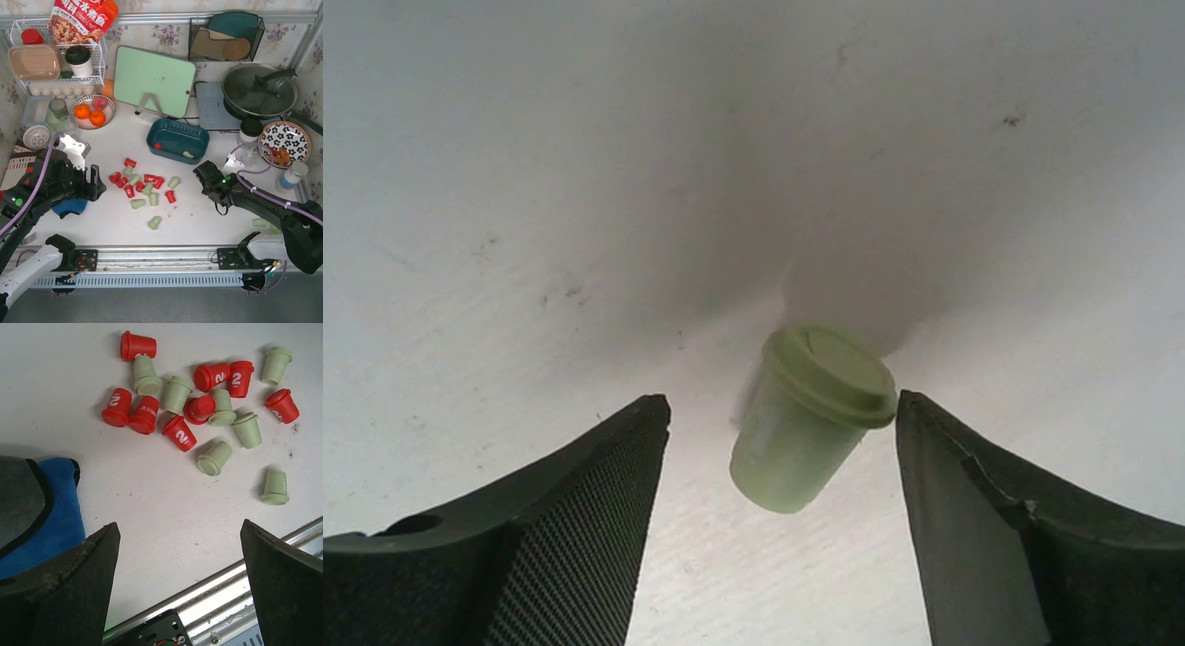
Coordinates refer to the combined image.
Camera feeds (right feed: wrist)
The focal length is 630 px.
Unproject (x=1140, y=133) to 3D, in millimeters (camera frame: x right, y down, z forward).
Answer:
(97, -48, 154)

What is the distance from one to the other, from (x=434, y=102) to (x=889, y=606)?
0.619 feet

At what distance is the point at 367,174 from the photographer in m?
0.17

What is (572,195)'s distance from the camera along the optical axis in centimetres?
16.7

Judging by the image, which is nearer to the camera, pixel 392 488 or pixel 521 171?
pixel 521 171

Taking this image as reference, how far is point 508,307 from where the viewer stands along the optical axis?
0.17 m

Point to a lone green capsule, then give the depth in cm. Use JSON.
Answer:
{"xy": [808, 415], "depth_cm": 14.8}

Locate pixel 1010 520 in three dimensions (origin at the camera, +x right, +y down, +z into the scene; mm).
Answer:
(31, 24, 74)

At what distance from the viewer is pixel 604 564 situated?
10.1 cm

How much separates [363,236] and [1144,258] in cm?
20.7

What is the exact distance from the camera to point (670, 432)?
0.586 feet

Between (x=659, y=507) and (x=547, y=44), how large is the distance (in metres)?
0.13

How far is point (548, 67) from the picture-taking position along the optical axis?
0.16 metres

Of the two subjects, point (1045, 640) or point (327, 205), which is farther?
point (327, 205)

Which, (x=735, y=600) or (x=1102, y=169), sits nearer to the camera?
(x=1102, y=169)

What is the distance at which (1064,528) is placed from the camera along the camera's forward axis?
69mm

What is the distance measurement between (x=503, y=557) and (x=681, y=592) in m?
0.13

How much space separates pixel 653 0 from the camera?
156mm
